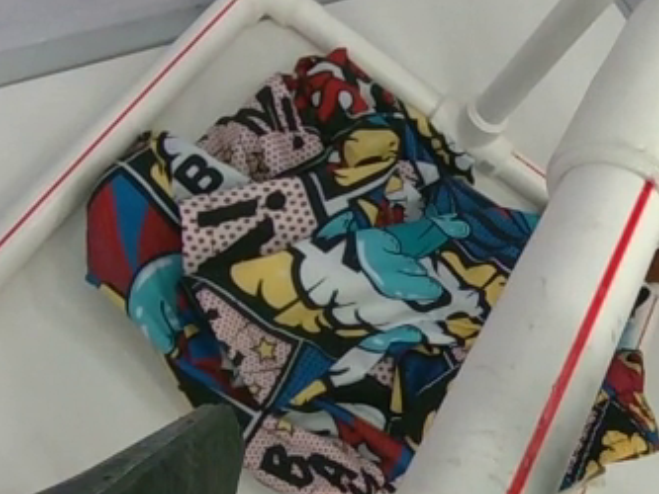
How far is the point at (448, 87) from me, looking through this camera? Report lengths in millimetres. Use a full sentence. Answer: Along the camera's viewing axis, the point at (448, 87) is 718 millimetres out.
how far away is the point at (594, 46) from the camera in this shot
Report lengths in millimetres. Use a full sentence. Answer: The range from the camera to the point at (594, 46) is 794 millimetres.
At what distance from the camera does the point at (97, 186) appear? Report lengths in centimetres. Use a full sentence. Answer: The depth of the point at (97, 186) is 53.7 centimetres.
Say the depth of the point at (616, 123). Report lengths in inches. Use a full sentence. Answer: In this image, the depth of the point at (616, 123) is roughly 7.0 inches.
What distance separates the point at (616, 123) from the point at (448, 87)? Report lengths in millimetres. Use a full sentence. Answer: Taking depth into account, the point at (616, 123) and the point at (448, 87) are 552 millimetres apart.
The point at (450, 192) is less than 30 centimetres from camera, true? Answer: no
